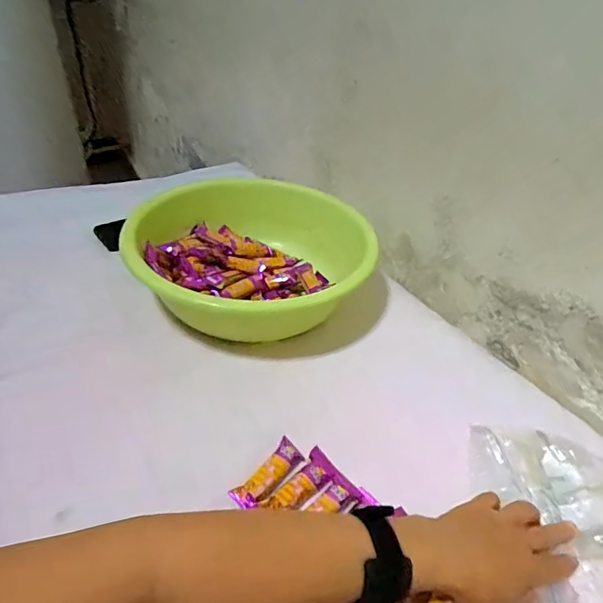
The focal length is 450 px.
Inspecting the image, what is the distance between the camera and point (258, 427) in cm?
58.3

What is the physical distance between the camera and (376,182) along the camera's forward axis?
1086 mm

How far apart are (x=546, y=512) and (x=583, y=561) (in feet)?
0.15

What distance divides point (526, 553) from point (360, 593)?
0.562 feet

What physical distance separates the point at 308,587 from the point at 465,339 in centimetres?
48.7

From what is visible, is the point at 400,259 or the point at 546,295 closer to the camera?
the point at 546,295

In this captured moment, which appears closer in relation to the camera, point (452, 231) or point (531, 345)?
point (531, 345)

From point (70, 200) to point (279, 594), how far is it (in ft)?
2.42

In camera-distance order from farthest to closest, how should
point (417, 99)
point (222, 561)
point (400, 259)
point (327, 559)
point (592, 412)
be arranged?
point (417, 99), point (400, 259), point (592, 412), point (327, 559), point (222, 561)

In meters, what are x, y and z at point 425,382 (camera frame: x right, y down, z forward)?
(0.178, 0.116, 0.647)

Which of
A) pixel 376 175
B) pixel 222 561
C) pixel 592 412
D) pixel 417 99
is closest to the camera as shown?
pixel 222 561

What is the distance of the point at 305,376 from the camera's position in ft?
1.95

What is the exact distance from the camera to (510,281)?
0.59 metres

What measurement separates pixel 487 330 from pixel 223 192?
444 mm

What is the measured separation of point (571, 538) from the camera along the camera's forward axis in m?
0.41

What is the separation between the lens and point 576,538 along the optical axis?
41.4 centimetres

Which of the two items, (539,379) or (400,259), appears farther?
(400,259)

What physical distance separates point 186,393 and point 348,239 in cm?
38.7

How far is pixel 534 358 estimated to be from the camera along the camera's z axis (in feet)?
1.94

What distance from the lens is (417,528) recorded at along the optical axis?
33.8cm

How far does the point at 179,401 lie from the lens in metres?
0.57

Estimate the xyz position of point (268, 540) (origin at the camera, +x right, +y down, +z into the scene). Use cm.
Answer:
(-2.0, 14.7, 27.7)

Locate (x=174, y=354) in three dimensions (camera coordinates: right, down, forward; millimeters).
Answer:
(-162, 67, 578)
